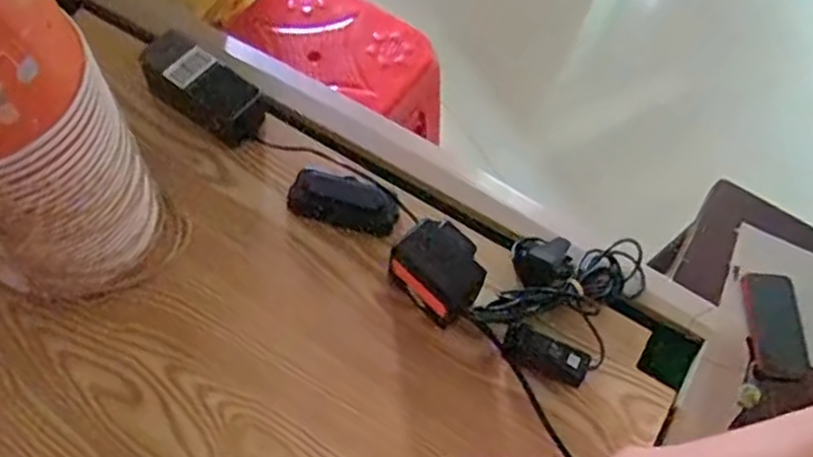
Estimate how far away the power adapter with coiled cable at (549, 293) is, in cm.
63.6
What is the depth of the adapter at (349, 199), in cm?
67.8
